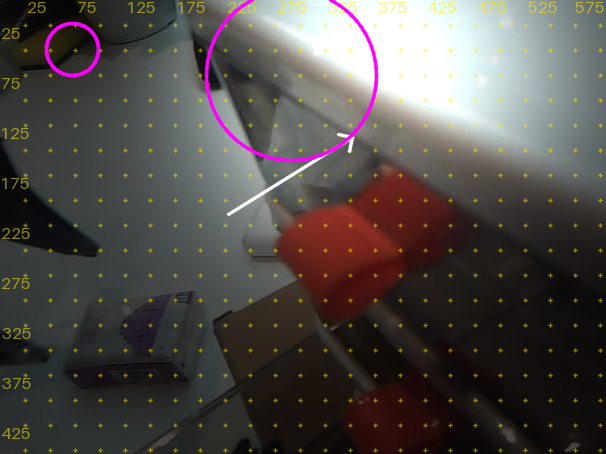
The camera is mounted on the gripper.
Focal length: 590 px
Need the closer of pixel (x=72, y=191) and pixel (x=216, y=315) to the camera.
pixel (x=216, y=315)
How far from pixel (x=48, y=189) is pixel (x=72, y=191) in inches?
1.3
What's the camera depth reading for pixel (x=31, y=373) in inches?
15.9
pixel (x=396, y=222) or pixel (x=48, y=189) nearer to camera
pixel (x=396, y=222)
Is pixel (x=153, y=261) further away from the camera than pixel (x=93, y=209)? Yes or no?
no
